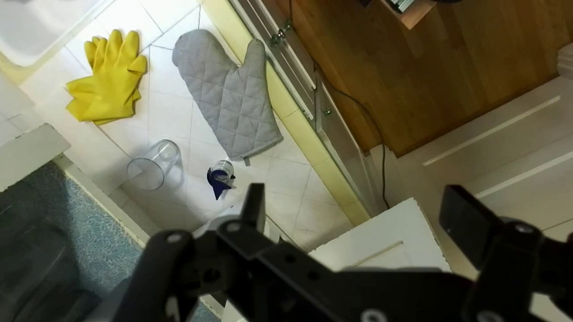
From where this photo was taken, how far away is point (x=510, y=188)? -> 122.7 cm.
Give me the depth of point (x=404, y=126). -> 174.8 cm.
Which has more distance from the camera: point (x=560, y=72) or point (x=142, y=247)? -> Point (x=560, y=72).
Determine whether point (x=49, y=16) or point (x=79, y=124) is closer to the camera. -> Point (x=49, y=16).
